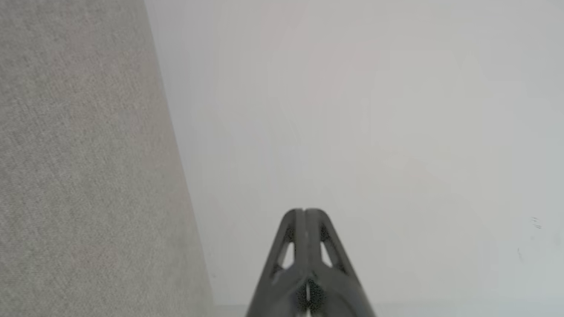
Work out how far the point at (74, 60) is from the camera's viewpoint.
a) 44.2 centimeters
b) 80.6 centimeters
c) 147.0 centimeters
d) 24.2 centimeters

d

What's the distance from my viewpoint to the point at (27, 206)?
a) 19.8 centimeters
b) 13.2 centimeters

a

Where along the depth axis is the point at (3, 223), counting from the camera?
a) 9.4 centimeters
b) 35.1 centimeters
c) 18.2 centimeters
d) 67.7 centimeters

c

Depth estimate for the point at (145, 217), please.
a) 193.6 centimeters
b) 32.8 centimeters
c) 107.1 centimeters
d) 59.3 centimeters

b

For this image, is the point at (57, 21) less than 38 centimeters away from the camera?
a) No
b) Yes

b

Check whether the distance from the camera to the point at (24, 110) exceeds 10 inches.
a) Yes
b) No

b

